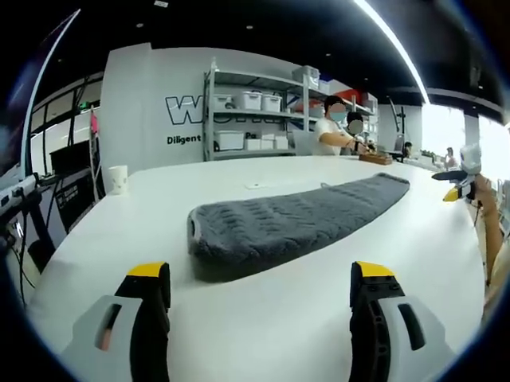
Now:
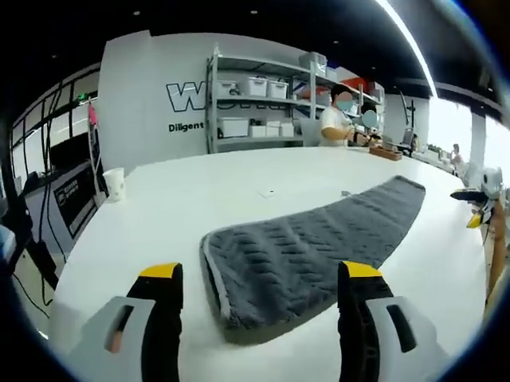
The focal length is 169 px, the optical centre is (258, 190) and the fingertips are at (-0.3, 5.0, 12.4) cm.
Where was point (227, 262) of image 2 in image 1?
[209, 224]
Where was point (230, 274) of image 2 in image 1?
[209, 227]
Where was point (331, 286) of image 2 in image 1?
[294, 238]
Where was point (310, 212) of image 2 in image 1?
[286, 195]
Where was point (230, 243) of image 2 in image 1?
[213, 213]
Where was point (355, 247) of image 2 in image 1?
[323, 217]
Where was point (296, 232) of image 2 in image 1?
[271, 207]
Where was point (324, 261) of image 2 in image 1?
[292, 224]
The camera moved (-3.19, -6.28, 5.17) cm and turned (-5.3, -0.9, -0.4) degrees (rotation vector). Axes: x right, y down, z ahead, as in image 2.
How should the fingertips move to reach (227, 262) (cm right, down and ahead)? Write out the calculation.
Match in image 1: (209, 224)
Lens distortion: too large to triangulate
Estimated depth ≈ 18.7 cm
Right of the camera ≈ -3.7 cm
Down from the camera ≈ 8.7 cm
Offset = (right, down, depth) - fingertips = (-3.7, 8.7, 18.7) - (-0.3, 5.0, 12.4) = (-3.4, 3.7, 6.3) cm
Between the fingers? no
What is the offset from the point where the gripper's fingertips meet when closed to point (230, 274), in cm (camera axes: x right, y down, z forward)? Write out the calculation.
Match in image 1: (209, 227)
Lens distortion: too large to triangulate
Estimated depth ≈ 16.8 cm
Right of the camera ≈ -3.1 cm
Down from the camera ≈ 9.3 cm
Offset = (right, down, depth) - fingertips = (-3.1, 9.3, 16.8) - (-0.3, 5.0, 12.4) = (-2.8, 4.3, 4.4) cm
Between the fingers? no
